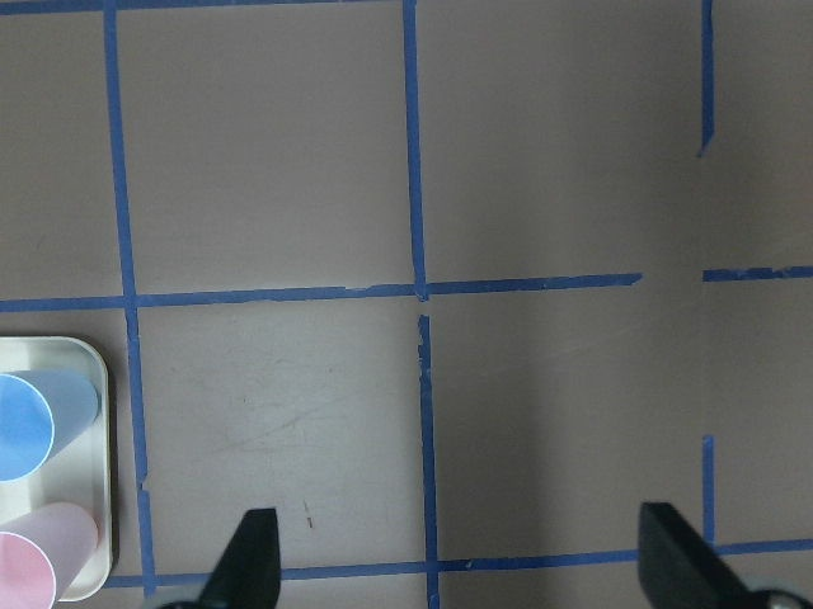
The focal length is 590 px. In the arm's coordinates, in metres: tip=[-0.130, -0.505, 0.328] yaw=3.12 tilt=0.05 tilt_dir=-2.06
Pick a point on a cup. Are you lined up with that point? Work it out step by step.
Cup: pixel (48, 406)
Spot straight below the gripper: (416, 350)
Gap right in the image: about -0.268 m
Gap up in the image: about -0.028 m
Image right, in the arm's axes = (cos(yaw), sin(yaw)) = (cos(3.12), sin(3.12)) = (-1.000, 0.022)
Image up, in the arm's axes = (-sin(yaw), cos(yaw)) = (-0.022, -1.000)
Move = gap right * image right + gap up * image up = -0.268 * (-1.000, 0.022) + (-0.028) * (-0.022, -1.000) = (0.269, 0.022) m
Goal = tip + move = (-0.130, -0.505) + (0.269, 0.022) = (0.139, -0.483) m
Length of the move = sqrt(0.269^2 + 0.022^2) = 0.270 m
Lined up (within 0.02 m)? 0.270 >= 0.02, so no
